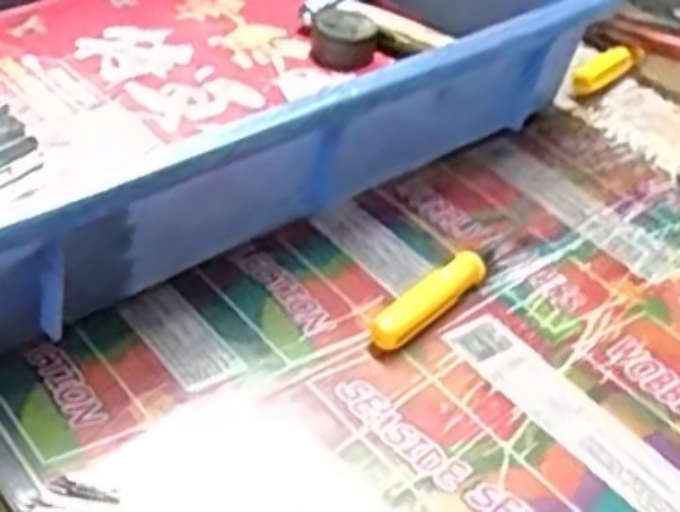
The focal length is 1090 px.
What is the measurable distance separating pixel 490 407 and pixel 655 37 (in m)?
0.32

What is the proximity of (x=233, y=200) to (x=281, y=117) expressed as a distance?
0.136ft

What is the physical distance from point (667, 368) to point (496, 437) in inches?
3.66

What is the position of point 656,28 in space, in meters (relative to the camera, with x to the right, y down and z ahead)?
(0.187, -0.135, 0.701)

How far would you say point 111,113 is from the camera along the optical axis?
578 mm

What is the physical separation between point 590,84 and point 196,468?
38.0 centimetres

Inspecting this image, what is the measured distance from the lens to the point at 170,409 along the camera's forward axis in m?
0.42

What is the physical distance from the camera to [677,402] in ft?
1.55

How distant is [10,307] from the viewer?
40.4 cm

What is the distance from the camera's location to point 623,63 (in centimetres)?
68.8

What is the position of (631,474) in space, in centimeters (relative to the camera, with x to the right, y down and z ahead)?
(11.0, 8.4, 43.3)

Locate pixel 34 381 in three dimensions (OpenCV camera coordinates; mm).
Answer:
(-121, 50, 420)

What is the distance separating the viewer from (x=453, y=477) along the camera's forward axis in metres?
0.42

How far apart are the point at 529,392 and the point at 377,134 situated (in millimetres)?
138

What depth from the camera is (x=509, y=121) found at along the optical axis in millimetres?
615

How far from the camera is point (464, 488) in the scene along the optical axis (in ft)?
1.36

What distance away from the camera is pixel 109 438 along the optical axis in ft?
1.33

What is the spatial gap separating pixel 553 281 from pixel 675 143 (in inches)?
6.36

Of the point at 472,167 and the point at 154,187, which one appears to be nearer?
the point at 154,187
